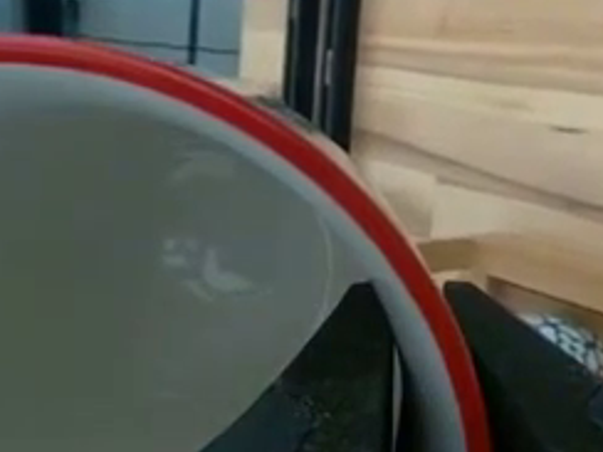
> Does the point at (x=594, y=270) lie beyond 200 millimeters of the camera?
Yes.
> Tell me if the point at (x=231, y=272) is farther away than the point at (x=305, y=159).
Yes.
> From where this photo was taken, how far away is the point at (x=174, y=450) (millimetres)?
Looks like 139 millimeters.
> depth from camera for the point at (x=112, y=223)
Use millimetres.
The camera is 129 millimeters from the point at (x=112, y=223).
